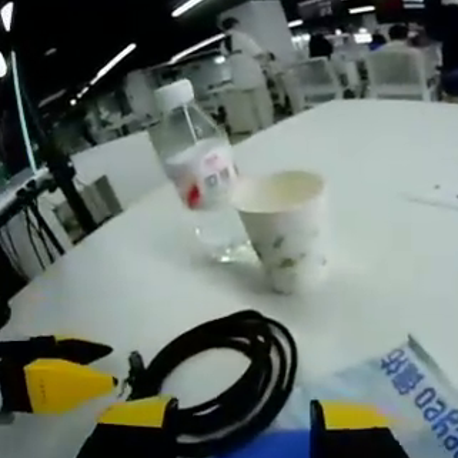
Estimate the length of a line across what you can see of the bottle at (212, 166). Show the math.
Real size ≈ 5.6 cm
Edges: (175, 184), (233, 157)
Size in pixels = √((233 − 175)² + (184 − 157)²) = 64 px
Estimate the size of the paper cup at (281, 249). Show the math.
Real size ≈ 9.6 cm
Edges: (277, 173), (284, 293)
Size in pixels = √((284 − 277)² + (293 − 173)²) = 120 px
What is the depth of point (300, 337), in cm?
20.2
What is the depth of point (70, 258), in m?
0.454
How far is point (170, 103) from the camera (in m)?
0.221
